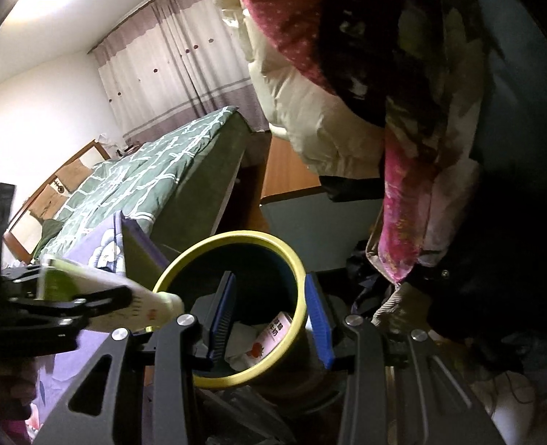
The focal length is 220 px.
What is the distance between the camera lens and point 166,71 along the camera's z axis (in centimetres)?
222.3

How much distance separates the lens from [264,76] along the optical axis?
7.45 inches

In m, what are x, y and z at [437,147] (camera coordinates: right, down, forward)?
(0.107, -0.049, 0.110)

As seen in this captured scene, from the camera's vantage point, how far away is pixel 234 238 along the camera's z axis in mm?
339

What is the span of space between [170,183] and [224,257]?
747 mm

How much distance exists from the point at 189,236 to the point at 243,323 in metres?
0.637

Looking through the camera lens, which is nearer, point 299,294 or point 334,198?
point 299,294

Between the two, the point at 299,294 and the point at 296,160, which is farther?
the point at 296,160

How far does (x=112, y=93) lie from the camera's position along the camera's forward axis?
7.593 feet

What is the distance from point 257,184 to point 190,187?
2.974 ft

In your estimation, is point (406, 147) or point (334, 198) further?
point (334, 198)

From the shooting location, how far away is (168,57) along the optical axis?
2095mm

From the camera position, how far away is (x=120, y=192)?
45.42 inches

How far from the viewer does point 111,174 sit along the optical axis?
5.666 feet

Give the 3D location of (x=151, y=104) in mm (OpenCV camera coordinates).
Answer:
(-1733, -1686, 2510)

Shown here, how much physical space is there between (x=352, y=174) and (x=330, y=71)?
0.402 ft

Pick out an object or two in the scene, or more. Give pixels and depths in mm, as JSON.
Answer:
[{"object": "small pink-and-white carton", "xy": [275, 334], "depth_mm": 372}]

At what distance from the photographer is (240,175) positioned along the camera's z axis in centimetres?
209.2
